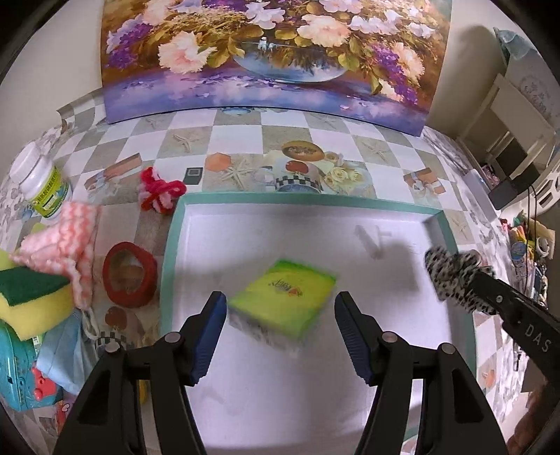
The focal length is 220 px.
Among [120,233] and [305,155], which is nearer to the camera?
[120,233]

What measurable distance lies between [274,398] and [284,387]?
1.2cm

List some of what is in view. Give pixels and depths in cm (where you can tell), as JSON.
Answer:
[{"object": "green tissue pack", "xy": [282, 298]}, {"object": "teal-rimmed tray", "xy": [168, 251], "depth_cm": 14.5}]

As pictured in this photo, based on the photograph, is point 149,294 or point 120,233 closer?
point 149,294

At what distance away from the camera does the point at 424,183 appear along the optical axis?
0.876 feet

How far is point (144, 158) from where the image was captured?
0.22 m

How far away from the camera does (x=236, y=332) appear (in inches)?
6.00

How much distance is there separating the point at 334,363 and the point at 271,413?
6.6cm

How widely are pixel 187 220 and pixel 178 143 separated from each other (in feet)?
0.41

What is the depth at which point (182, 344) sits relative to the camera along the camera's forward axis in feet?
0.23

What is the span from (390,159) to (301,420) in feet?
1.10

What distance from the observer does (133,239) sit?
174 mm

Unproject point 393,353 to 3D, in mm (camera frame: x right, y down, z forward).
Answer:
(42, 41, 63)

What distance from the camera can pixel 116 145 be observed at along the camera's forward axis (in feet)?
0.73

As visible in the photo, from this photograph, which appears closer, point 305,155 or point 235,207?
point 235,207

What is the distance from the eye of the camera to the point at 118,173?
0.666 feet

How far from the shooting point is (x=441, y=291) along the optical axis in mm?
143

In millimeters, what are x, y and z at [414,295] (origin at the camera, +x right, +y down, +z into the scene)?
(140, 57, 185)
